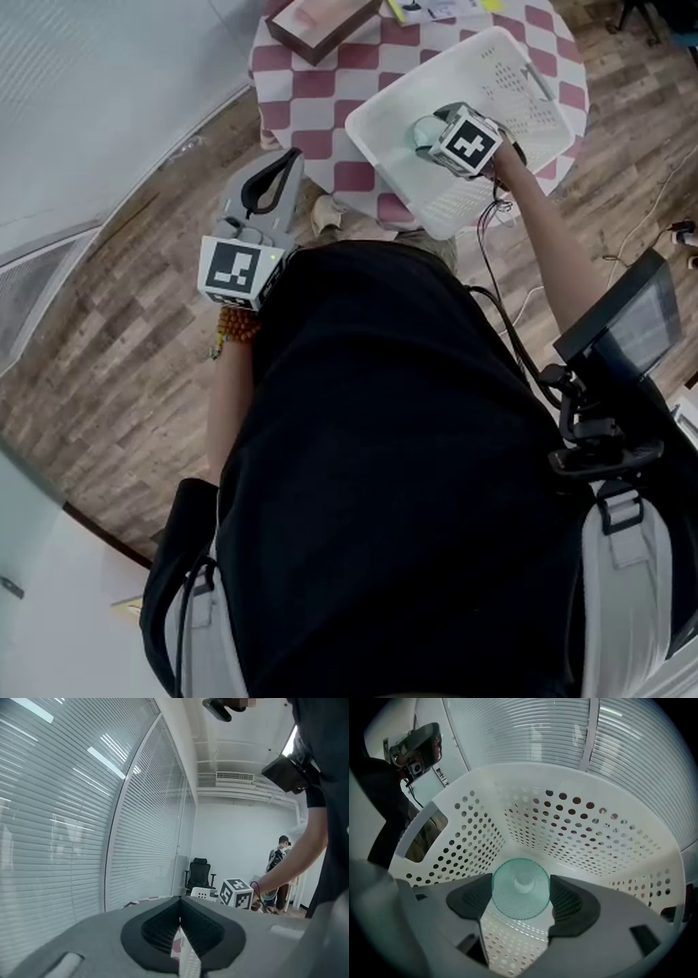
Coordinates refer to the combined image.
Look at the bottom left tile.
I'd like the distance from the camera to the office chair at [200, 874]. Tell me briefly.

Roughly 234 centimetres from the viewpoint.

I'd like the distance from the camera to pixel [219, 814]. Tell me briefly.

Roughly 266 centimetres from the viewpoint.

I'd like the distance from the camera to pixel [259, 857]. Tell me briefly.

Roughly 209 centimetres from the viewpoint.

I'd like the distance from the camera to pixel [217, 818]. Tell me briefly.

Roughly 266 centimetres from the viewpoint.

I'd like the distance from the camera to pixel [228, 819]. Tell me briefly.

Roughly 255 centimetres from the viewpoint.

